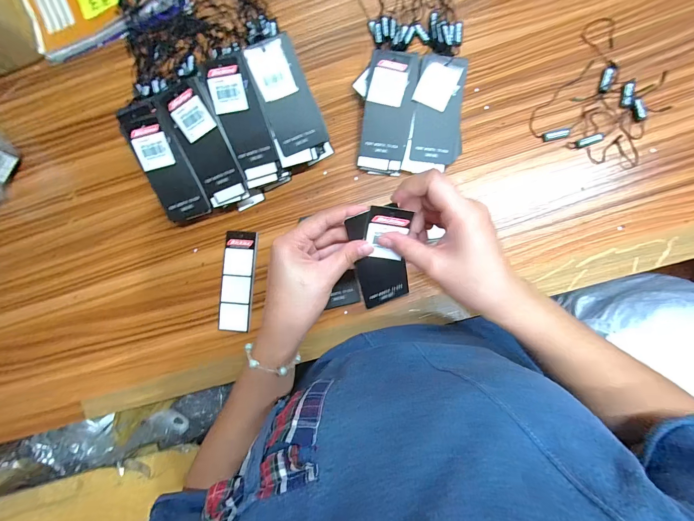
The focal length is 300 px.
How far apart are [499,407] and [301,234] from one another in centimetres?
18.3

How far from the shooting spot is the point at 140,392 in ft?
1.214

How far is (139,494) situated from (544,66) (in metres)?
0.701

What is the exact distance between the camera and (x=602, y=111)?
34.0 cm

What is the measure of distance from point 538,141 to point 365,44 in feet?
0.773

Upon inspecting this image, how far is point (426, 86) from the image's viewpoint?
327mm

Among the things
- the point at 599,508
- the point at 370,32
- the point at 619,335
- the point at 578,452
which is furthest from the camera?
the point at 619,335

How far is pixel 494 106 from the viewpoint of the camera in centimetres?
35.4

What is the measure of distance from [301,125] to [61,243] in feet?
1.148

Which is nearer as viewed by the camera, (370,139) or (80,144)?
(370,139)

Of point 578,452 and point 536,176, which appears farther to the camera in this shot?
point 536,176

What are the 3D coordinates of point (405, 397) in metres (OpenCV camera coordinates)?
(0.043, 0.100, 0.222)

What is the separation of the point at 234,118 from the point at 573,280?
411 mm

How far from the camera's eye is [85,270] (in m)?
0.392

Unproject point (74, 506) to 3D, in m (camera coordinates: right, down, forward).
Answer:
(-0.341, 0.308, 0.379)

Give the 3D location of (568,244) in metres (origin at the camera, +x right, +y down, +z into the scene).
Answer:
(0.247, -0.018, 0.338)

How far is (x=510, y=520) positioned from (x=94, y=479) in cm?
46.8

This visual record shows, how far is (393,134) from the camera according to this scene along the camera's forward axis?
34.0cm

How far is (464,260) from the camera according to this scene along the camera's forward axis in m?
0.221

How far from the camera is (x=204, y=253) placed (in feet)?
1.248

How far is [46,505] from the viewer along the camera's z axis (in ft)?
1.238

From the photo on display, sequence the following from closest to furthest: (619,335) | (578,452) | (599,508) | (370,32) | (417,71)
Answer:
(599,508), (578,452), (417,71), (370,32), (619,335)

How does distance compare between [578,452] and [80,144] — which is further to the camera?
[80,144]
